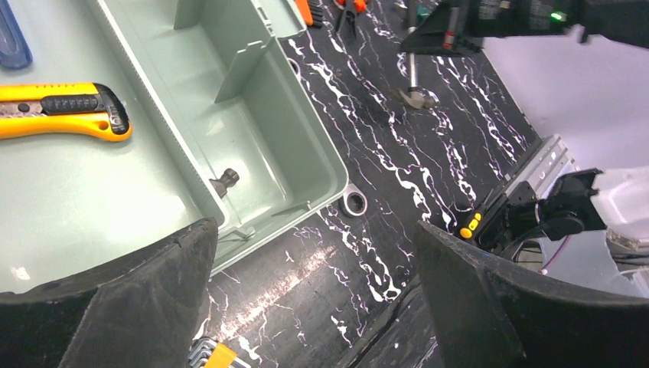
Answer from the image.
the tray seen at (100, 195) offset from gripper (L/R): 13.4 cm to the left.
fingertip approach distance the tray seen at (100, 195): 4.5 cm.
